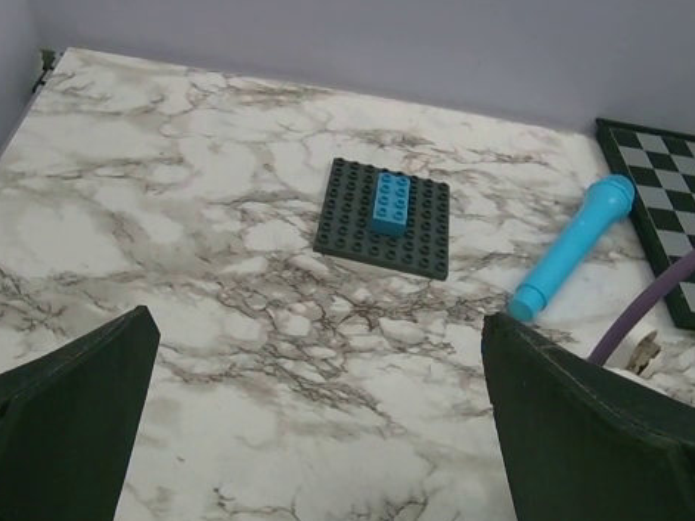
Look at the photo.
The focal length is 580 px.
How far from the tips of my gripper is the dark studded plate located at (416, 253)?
40.7 centimetres in a straight line.

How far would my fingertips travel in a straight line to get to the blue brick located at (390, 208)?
The fingertips are 40.7 centimetres from the blue brick located at (390, 208).

